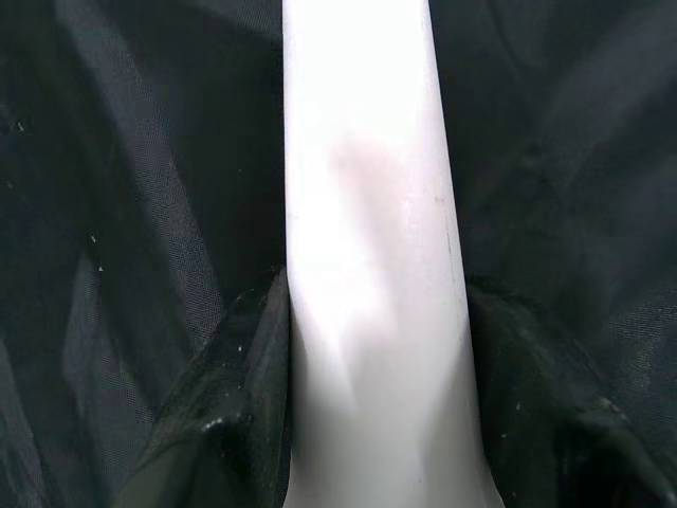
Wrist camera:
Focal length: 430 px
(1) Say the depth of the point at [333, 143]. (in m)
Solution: 0.081 m
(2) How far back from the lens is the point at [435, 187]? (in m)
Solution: 0.081 m
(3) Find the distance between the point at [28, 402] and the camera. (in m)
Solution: 0.135 m
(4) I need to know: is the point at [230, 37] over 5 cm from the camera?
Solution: Yes
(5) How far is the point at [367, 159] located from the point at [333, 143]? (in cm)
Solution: 0.7 cm
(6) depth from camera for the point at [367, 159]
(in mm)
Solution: 80 mm
